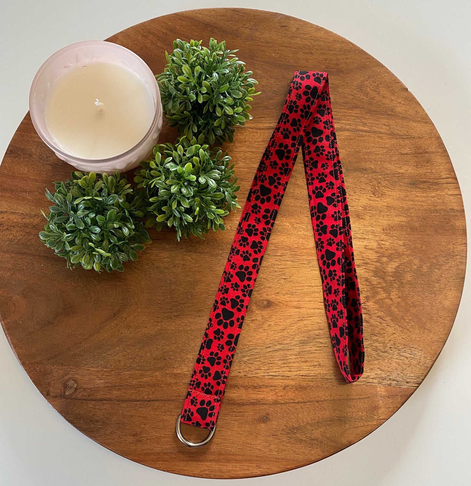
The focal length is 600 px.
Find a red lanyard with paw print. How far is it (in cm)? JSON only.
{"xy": [255, 240], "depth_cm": 49.9}
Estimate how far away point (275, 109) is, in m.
0.519
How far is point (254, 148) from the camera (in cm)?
51.4
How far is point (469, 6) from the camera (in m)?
0.671
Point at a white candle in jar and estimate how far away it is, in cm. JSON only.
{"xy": [96, 106], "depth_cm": 42.8}
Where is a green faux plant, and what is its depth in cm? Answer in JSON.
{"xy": [95, 222], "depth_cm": 43.3}
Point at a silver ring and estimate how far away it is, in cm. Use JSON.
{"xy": [187, 441], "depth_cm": 47.6}
